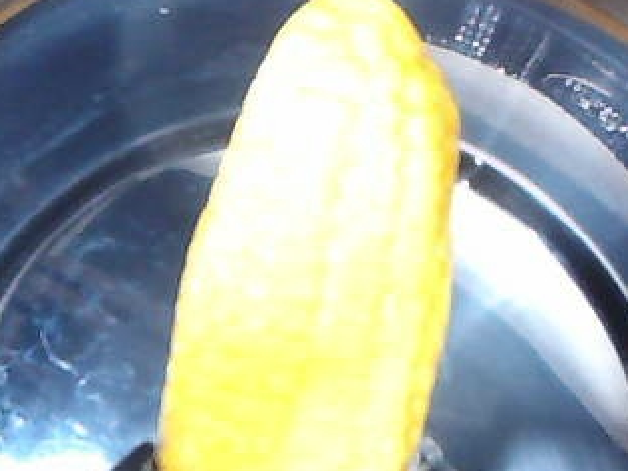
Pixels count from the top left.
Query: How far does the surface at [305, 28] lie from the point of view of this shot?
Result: 0.118 metres
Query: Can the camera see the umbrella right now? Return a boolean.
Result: false
